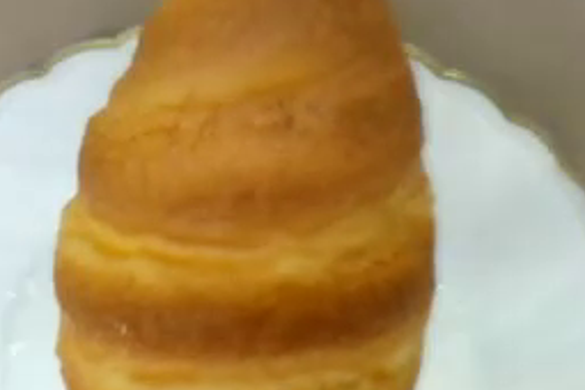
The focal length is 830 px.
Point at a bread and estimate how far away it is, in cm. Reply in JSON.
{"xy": [248, 239], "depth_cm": 9.6}
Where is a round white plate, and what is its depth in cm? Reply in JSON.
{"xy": [533, 384], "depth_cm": 21.3}
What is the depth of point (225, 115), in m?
0.095
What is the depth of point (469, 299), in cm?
20.8
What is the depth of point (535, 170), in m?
0.187
